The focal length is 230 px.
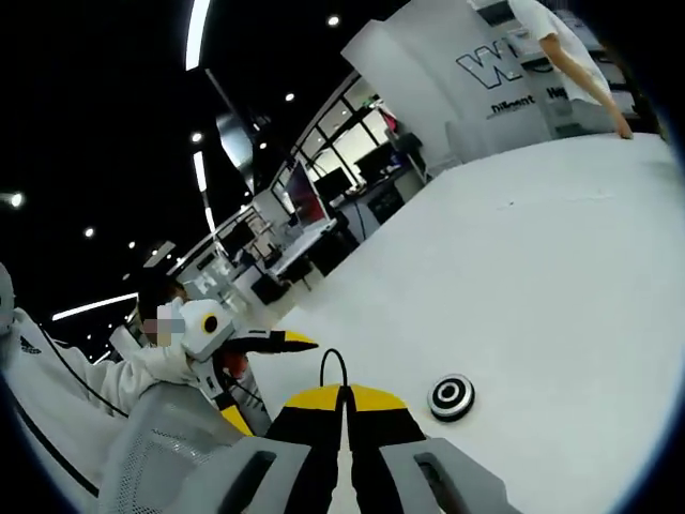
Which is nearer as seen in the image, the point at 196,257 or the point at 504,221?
the point at 504,221

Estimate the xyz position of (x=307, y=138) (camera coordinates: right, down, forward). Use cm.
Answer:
(-75.2, -269.4, 390.4)

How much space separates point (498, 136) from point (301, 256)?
1961 mm

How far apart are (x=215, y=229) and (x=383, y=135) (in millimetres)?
4155

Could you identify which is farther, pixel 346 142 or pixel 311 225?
pixel 346 142

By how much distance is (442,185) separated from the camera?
787mm

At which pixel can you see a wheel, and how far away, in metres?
(450, 397), 0.157 metres

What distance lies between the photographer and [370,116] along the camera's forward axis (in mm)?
2809

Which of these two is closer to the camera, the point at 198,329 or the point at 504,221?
the point at 198,329

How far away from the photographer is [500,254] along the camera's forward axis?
28.8 cm

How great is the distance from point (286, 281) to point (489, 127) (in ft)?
11.005

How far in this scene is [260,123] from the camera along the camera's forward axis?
684 millimetres

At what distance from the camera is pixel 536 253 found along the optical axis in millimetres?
234

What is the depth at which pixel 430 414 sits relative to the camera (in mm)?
172

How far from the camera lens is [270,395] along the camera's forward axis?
33.7cm

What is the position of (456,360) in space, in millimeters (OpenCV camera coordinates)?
(116, 91, 206)

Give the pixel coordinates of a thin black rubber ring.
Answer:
(323,365)

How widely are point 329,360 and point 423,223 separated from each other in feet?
1.420

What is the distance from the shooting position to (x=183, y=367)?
232mm
